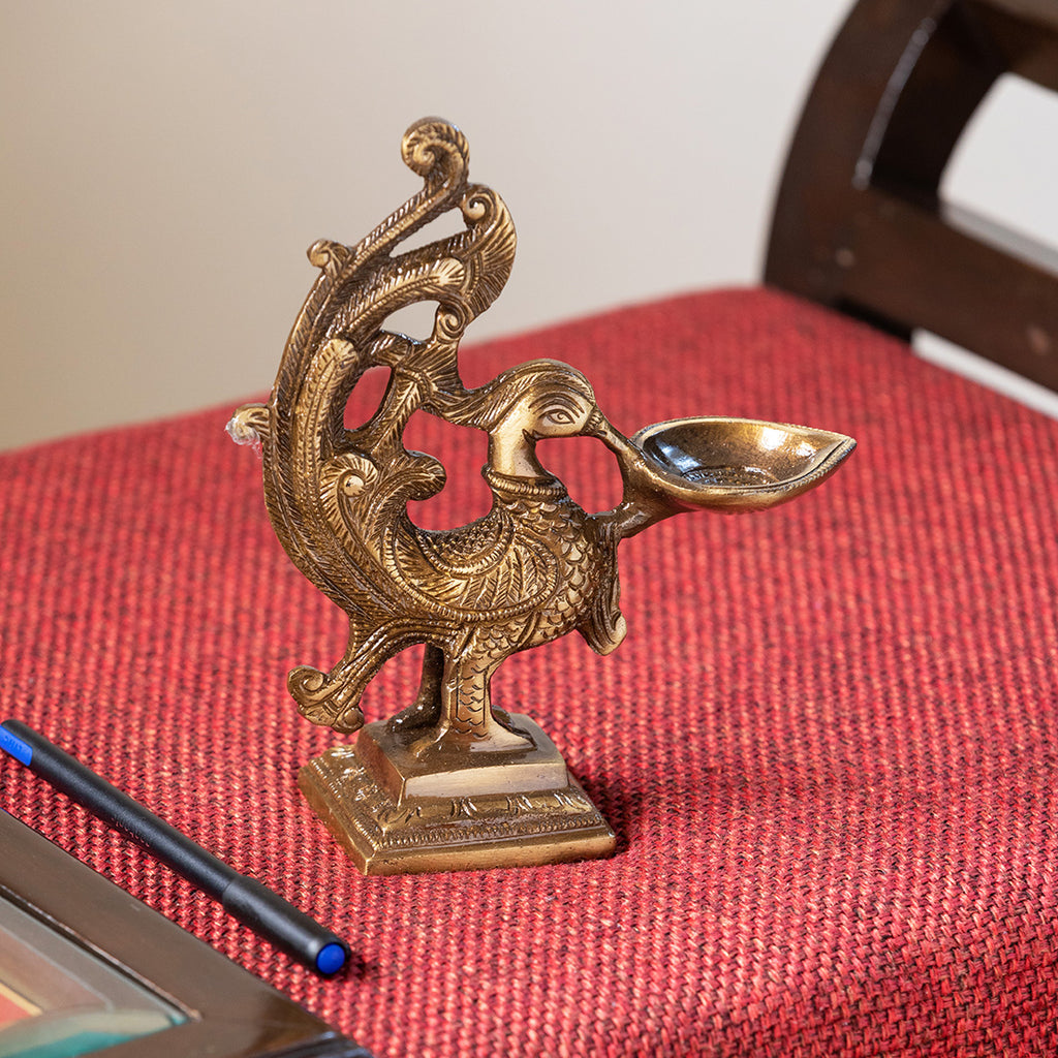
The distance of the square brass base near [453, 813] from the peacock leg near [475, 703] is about 0.032 meters.
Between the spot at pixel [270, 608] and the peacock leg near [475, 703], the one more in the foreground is the peacock leg near [475, 703].
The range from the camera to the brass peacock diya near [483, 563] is 0.749 meters.
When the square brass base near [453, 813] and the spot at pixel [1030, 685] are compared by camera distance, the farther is the spot at pixel [1030, 685].
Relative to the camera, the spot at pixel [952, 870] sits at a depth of 0.762 meters.
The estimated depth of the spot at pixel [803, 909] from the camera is 0.737 meters.
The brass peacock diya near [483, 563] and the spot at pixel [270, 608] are 0.189 meters apart.
